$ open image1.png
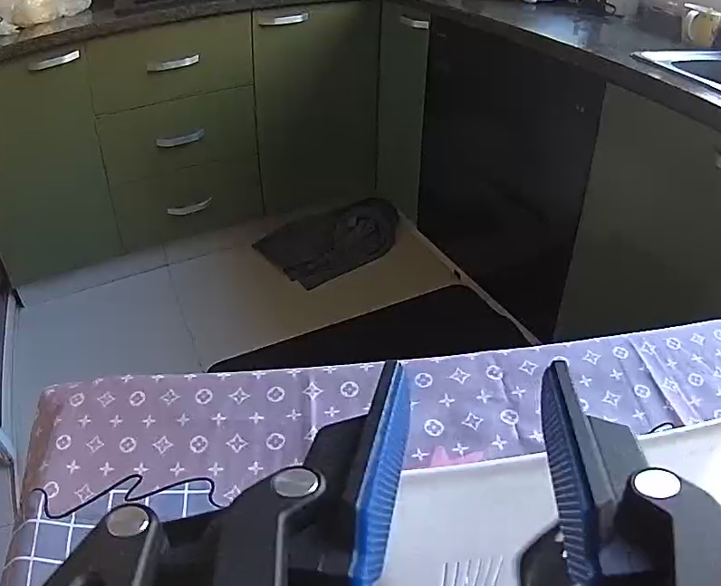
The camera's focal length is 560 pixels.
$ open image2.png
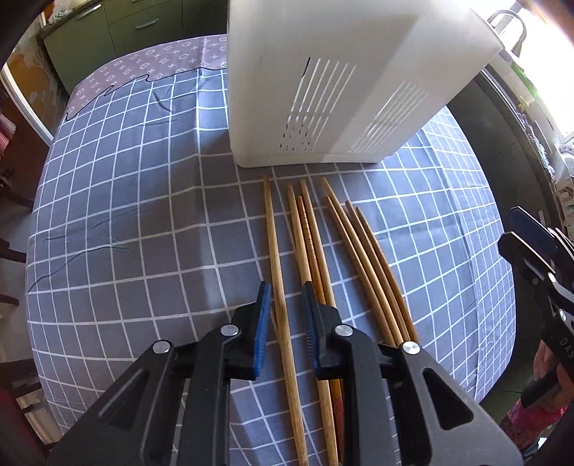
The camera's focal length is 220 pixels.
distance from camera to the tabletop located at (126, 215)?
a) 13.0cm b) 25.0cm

a

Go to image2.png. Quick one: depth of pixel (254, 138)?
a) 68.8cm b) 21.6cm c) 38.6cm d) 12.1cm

d

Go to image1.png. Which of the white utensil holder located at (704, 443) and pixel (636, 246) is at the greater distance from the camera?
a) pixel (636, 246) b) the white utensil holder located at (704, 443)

a

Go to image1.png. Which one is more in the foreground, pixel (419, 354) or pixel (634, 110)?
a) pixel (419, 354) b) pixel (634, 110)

b

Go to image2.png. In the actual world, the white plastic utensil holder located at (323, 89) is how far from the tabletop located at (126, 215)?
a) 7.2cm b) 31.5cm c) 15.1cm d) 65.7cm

c

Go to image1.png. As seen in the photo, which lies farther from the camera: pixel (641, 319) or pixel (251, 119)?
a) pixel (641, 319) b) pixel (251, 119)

b

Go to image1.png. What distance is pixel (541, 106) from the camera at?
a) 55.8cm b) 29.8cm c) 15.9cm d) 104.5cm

d

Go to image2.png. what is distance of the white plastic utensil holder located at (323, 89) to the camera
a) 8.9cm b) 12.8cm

a

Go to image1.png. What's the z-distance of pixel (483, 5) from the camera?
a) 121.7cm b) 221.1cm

a

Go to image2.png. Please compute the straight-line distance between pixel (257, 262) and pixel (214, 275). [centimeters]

2.9cm.

